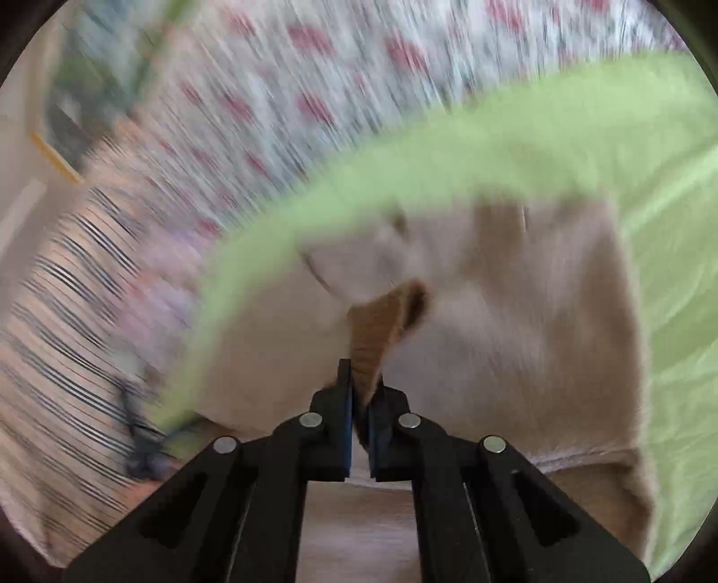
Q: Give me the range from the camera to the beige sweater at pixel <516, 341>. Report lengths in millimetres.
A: 152
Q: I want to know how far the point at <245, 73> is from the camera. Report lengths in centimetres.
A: 25.5
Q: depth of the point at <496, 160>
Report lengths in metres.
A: 0.212
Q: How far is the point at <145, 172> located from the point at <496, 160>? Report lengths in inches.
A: 26.5
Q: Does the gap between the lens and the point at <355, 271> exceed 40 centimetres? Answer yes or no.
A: no
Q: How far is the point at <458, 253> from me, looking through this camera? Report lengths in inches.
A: 8.4
